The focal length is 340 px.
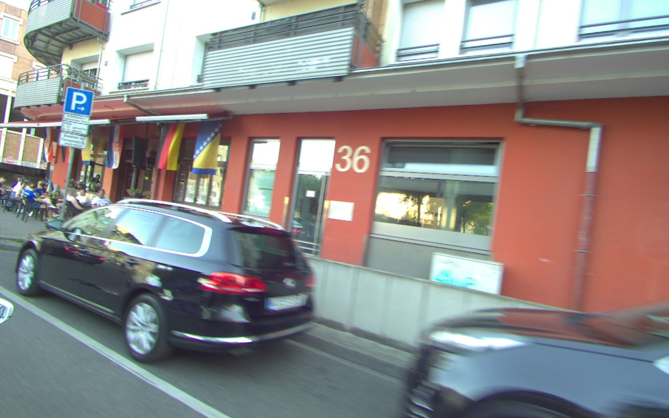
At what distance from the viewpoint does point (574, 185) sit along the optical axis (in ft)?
18.5

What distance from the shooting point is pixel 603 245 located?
5.41m

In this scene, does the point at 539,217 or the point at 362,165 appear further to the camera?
the point at 362,165

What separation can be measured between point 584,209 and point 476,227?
5.46 ft

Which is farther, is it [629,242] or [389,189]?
[389,189]

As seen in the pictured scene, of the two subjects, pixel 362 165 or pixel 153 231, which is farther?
pixel 362 165

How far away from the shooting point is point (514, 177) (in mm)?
6077

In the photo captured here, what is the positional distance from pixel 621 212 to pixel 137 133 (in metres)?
13.6

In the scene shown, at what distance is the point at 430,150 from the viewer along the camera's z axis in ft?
23.9

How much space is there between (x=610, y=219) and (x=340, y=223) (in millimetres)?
4795

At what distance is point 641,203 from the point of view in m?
5.22

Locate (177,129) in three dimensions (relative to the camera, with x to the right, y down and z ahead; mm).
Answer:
(-4778, -2572, 10356)

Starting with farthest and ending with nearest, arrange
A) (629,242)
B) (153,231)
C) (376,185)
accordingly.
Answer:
(376,185) → (629,242) → (153,231)

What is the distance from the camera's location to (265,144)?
9.89 meters

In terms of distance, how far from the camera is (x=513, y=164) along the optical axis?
6115 millimetres

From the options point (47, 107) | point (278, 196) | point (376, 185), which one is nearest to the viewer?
point (376, 185)

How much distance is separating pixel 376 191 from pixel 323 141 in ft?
5.98

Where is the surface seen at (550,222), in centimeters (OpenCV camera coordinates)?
(361, 7, 577)

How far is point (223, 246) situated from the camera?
126 inches

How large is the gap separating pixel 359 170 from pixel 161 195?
22.6 feet

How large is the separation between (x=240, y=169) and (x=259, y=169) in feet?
1.83

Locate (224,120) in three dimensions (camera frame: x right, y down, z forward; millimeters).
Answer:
(-3087, -2601, 9494)

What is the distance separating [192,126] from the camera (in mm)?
10392
